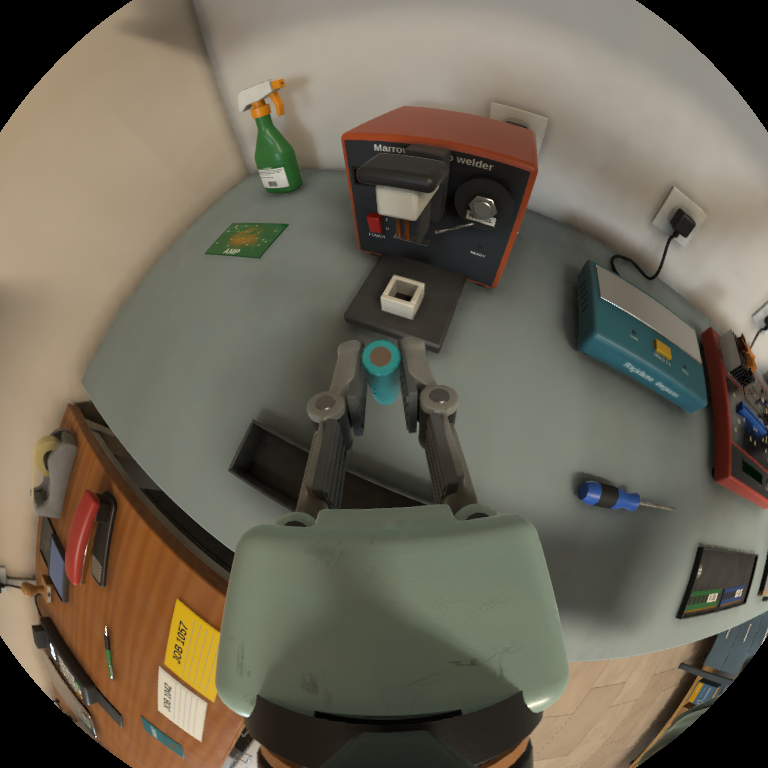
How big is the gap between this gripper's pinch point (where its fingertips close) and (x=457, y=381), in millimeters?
131

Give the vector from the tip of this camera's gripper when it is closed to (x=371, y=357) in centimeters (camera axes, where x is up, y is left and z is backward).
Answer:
(0.7, 0.5, 1.2)

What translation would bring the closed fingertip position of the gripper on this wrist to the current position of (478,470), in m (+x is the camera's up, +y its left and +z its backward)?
(-0.077, -0.080, -0.080)

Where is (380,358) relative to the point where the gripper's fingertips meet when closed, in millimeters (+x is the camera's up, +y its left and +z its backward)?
(7, 1, 12)

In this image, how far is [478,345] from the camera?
0.858 feet

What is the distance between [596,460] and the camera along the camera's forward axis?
208 mm

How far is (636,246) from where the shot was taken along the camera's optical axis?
0.295 m

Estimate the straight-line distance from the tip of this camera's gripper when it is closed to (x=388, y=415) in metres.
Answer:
0.108

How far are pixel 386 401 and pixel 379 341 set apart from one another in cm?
5.6

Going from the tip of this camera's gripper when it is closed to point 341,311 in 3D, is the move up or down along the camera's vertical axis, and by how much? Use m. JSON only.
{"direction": "up", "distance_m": 0.073}

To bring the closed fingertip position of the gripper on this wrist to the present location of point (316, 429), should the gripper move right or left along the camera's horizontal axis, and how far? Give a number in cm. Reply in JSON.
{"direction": "left", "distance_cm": 2.6}

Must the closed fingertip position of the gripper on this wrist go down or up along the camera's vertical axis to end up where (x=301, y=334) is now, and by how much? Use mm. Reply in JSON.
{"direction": "up", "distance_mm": 47}

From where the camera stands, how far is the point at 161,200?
32.6 cm

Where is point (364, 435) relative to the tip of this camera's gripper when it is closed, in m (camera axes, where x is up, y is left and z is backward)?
(-0.048, 0.016, -0.097)

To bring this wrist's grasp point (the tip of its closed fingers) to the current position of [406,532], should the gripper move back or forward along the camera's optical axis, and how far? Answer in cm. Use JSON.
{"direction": "back", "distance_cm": 8.4}

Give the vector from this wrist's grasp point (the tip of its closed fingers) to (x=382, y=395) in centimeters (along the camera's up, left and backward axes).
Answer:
(-1.1, 0.0, -2.2)

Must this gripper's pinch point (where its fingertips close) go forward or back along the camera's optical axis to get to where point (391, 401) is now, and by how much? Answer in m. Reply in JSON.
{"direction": "forward", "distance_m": 0.042}

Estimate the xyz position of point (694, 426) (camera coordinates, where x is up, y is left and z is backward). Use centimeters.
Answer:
(-5.9, -42.9, -20.3)

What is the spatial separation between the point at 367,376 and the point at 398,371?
0.015 metres

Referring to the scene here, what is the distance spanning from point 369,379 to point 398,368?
0.017 metres
